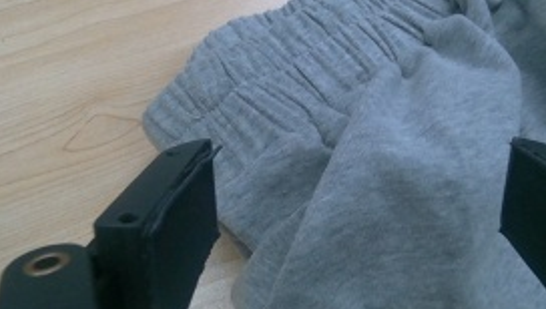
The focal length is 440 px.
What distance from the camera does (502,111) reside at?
11.2cm

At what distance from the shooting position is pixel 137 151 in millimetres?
184

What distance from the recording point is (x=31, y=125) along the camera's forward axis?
18.8cm

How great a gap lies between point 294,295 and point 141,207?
5.4 centimetres

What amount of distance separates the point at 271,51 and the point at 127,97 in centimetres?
7.4

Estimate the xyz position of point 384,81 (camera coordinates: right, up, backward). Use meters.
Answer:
(0.037, 0.024, -0.141)

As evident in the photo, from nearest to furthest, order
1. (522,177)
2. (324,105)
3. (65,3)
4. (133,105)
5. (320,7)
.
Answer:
(522,177)
(324,105)
(320,7)
(133,105)
(65,3)

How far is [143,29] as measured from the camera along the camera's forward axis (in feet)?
0.71

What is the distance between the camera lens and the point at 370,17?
0.17 m

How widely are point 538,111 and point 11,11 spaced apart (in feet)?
0.79

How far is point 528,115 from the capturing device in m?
0.16

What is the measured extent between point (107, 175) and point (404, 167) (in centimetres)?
12.0

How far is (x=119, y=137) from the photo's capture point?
187 millimetres

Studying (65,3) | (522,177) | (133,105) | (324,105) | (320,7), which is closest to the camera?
(522,177)

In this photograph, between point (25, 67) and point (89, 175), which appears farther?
point (25, 67)

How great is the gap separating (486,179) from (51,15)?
0.21m

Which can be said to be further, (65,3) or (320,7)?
(65,3)

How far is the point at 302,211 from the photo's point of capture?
106 mm

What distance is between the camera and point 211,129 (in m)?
0.15

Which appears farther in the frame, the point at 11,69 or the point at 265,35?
the point at 11,69

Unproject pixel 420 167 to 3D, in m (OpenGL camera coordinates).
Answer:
(0.038, -0.003, -0.110)

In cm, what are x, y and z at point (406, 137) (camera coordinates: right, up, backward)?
(3.7, 0.5, -11.9)

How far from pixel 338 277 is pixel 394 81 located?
2.72 inches
